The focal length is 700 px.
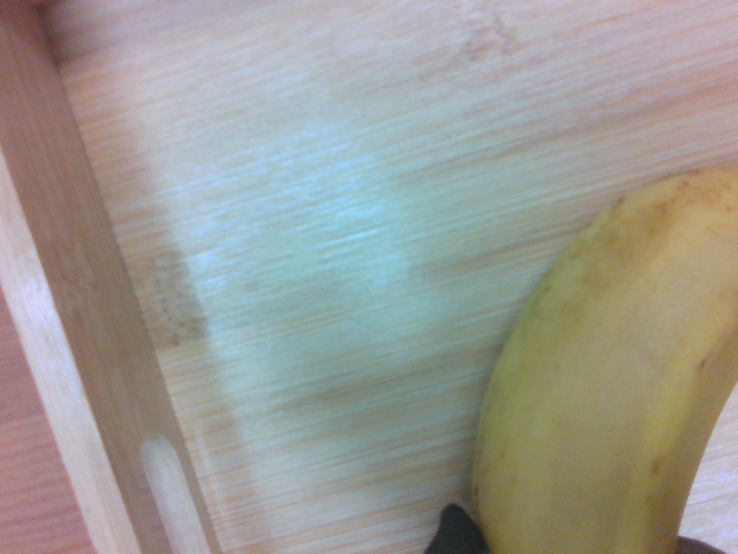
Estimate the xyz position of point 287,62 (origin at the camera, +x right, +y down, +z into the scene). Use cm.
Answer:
(-1.5, -4.1, 13.3)

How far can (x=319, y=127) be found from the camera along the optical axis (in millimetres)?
134

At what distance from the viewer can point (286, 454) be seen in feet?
0.457

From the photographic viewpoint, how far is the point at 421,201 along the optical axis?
0.134 meters

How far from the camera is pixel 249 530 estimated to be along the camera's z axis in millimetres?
141

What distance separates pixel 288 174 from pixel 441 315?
0.132 feet

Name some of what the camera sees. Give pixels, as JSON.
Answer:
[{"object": "banana", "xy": [611, 394]}]

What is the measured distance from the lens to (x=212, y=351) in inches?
5.42

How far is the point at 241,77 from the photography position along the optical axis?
133 millimetres

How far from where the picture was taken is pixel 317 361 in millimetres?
137

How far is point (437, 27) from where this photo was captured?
0.132 m

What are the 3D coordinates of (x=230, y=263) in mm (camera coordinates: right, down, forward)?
(-27, -3, 136)

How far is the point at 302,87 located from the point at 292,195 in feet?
0.067

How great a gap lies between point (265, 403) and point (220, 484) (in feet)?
0.062

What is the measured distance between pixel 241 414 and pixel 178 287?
28 mm
